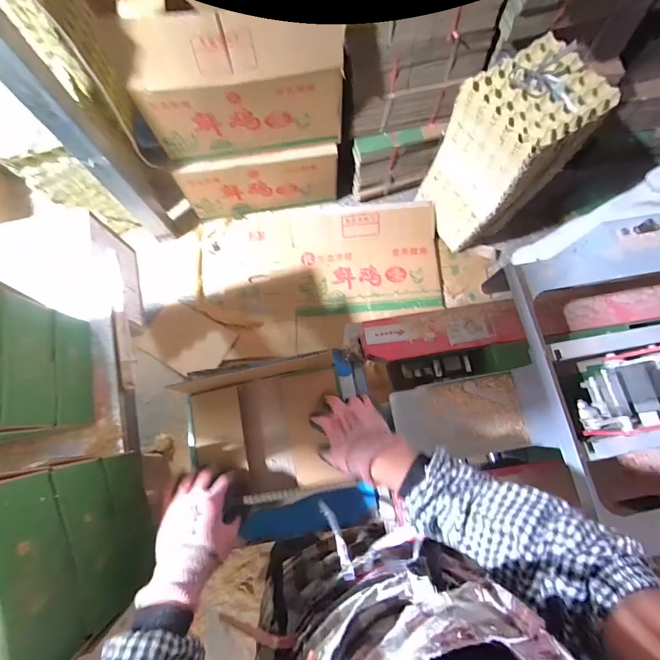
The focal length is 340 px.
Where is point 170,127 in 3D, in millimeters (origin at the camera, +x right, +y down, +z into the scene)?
(-515, -653, 1111)

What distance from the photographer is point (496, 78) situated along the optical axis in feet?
3.240

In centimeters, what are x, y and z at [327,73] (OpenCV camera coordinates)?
(-0.6, -76.0, 102.0)

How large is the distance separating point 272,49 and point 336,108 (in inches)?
11.55

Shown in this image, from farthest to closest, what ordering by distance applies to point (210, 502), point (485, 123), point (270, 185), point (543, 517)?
1. point (270, 185)
2. point (485, 123)
3. point (210, 502)
4. point (543, 517)

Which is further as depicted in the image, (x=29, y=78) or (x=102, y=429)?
(x=29, y=78)

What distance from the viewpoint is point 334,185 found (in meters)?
1.474

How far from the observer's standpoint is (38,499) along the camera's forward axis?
1.249ft

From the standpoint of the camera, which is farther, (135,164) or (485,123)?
(135,164)

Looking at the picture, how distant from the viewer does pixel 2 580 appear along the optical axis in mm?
317

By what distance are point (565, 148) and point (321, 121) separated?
77.0 cm

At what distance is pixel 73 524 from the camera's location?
1.347 ft

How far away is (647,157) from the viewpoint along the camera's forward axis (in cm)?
148.4

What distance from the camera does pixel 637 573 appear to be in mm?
270

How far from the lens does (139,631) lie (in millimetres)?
315

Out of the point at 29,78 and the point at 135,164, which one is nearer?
the point at 29,78

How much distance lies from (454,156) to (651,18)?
689 millimetres

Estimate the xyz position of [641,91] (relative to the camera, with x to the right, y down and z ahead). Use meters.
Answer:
(1.240, -0.952, 1.370)

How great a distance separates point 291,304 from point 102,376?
0.840 m

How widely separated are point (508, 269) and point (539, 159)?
67.2cm

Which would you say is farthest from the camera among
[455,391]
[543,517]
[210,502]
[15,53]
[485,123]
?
[485,123]

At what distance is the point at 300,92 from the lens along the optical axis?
41.71 inches

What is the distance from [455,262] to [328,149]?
70.0 cm
